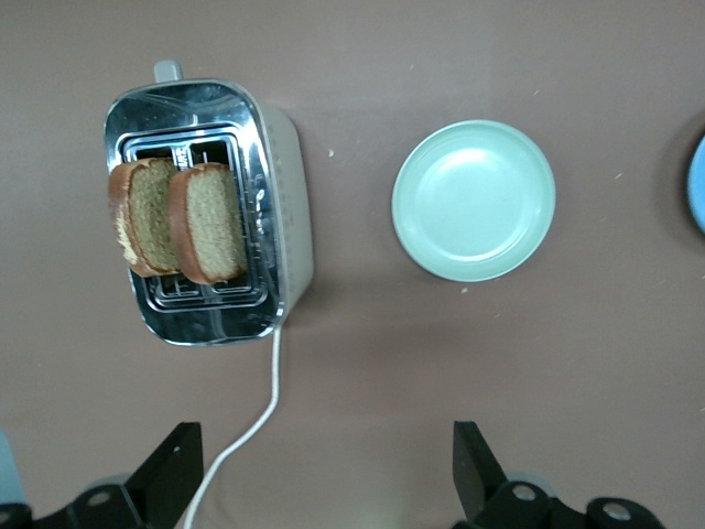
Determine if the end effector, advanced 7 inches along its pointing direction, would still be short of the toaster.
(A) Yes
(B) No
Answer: (A)
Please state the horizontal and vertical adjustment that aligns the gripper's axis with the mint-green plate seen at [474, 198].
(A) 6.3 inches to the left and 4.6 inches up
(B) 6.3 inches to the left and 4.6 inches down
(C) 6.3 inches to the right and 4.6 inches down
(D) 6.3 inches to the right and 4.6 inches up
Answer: (D)
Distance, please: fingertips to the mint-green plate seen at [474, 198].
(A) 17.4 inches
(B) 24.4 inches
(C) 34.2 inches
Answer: (A)
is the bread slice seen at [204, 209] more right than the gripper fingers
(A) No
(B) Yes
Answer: (A)
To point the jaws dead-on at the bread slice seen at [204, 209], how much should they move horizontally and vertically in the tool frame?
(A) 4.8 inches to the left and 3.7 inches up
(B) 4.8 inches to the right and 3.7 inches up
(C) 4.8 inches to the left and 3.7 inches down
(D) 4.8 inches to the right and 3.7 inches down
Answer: (A)
